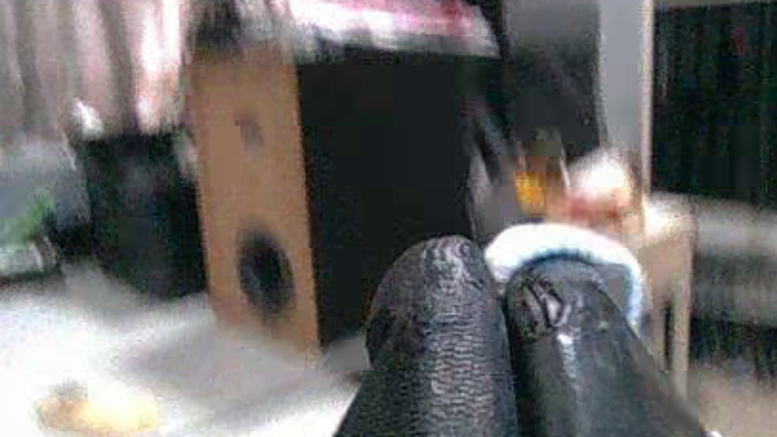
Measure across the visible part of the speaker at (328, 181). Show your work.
Physical size ≈ 33.3 cm
Edges: (319, 347), (336, 44)
Apparent size = √((336 - 319)² + (347 - 44)²) = 303 px
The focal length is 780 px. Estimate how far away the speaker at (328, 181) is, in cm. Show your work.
Depth = focal length · physical size / apparent size = 780 · 33.3 / 303 = 85.7 cm
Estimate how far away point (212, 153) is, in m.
0.930
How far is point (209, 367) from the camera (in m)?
0.888
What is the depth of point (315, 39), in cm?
85.6
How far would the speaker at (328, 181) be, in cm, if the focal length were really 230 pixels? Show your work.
Depth = focal length · physical size / apparent size = 230 · 33.3 / 303 = 25.3 cm
